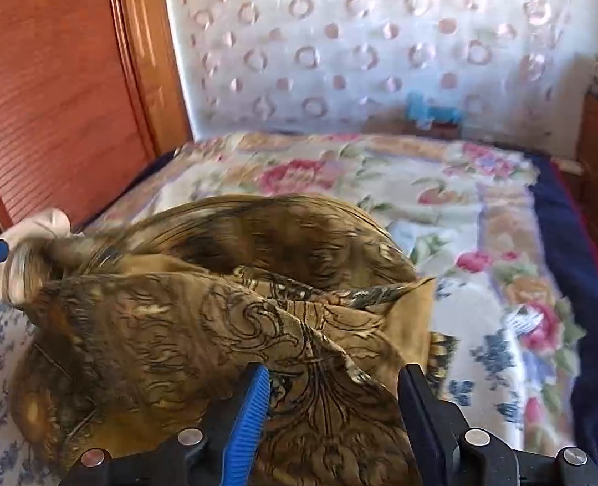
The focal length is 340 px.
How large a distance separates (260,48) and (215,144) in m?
0.818

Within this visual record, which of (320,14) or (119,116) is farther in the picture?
(320,14)

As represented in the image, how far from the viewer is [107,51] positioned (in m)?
0.931

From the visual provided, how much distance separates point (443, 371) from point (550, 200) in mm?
881

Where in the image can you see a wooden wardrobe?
(20, 75)

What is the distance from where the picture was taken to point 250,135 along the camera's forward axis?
4.446ft

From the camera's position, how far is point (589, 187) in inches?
49.18

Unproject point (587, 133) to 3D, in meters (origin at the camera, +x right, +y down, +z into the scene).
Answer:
(1.425, -0.625, 1.245)

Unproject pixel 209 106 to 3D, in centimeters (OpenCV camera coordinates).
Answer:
(-57.4, -87.5, 204.1)

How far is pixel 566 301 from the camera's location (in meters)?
0.521

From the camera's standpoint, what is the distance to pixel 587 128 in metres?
1.237

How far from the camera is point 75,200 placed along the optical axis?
3.054 ft

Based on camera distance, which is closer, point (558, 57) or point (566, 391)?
point (566, 391)

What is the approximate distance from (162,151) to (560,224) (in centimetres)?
139.7

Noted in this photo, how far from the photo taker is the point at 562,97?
1.284m

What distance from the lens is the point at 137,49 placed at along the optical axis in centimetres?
104.9

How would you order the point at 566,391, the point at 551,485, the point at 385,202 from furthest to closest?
the point at 385,202 > the point at 566,391 > the point at 551,485

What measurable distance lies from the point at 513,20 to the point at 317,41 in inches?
39.34
